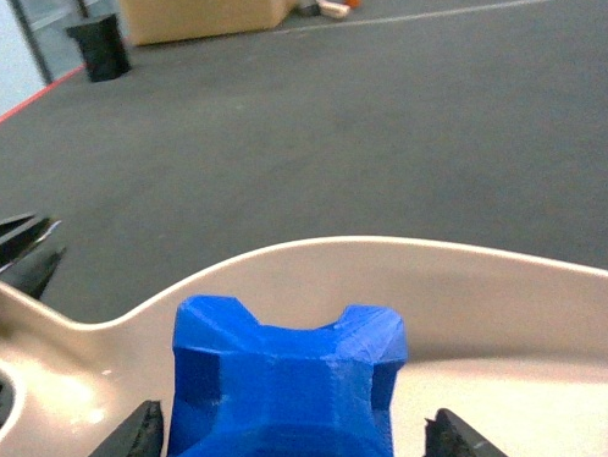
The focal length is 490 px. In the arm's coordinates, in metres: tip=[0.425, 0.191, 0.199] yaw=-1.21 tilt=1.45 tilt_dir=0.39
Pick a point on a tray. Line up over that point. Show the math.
Tray: pixel (530, 340)
Where the gripper would land: (290, 396)
Gap right in the image: about 0.086 m
Gap up in the image: about 0.070 m
Image right, in the arm's axes = (cos(yaw), sin(yaw)) = (cos(-1.21), sin(-1.21)) = (0.353, -0.936)
Image up, in the arm's axes = (-sin(yaw), cos(yaw)) = (0.936, 0.353)
Move = gap right * image right + gap up * image up = 0.086 * (0.353, -0.936) + 0.070 * (0.936, 0.353) = (0.096, -0.056) m
New position = tip + move = (0.425, 0.191) + (0.096, -0.056) = (0.521, 0.135) m
Length of the move = sqrt(0.096^2 + (-0.056)^2) = 0.111 m
Lined up already (within 0.02 m)? 0.111 >= 0.02, so no
